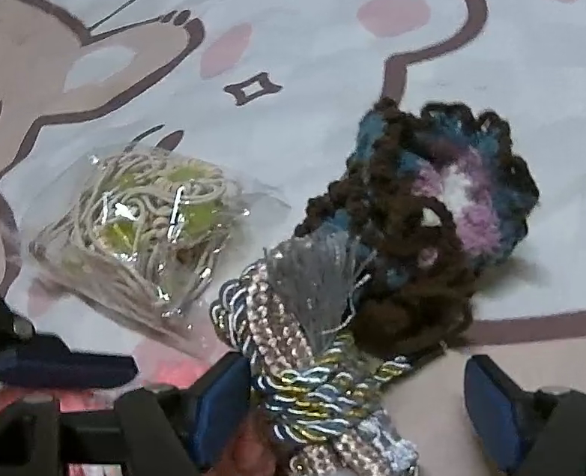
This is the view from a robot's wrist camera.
**Question:** The spot at pixel [203, 100] and the spot at pixel [511, 235]: which of them is farther from the lens?
**Answer:** That's the spot at pixel [203, 100].

**Question:** Estimate how far from the lens the spot at pixel [58, 289] is. Report lengths in cm. Round it.
**Answer:** It's 26 centimetres away.

**Question:** Distance of the spot at pixel [88, 326] relative to the spot at pixel [320, 330]? Report lengths in cm. Round it.
**Answer:** Looks like 14 centimetres.

**Question:** How far is the spot at pixel [511, 235] located from the spot at pixel [58, 289]? Report lengths in cm. Round it.
**Answer:** Straight line: 21 centimetres.

**Question:** What's the camera's distance to the spot at pixel [241, 181]? Report lengths in cm. Round it.
**Answer:** Approximately 26 centimetres.

**Question:** what is distance of the spot at pixel [88, 326] to the camera
Report lengths in cm. Round it.
**Answer:** It's roughly 24 centimetres from the lens.

**Question:** I want to know how far the spot at pixel [320, 330] is from the camera. Report lengths in cm. Round it.
**Answer:** Roughly 15 centimetres.

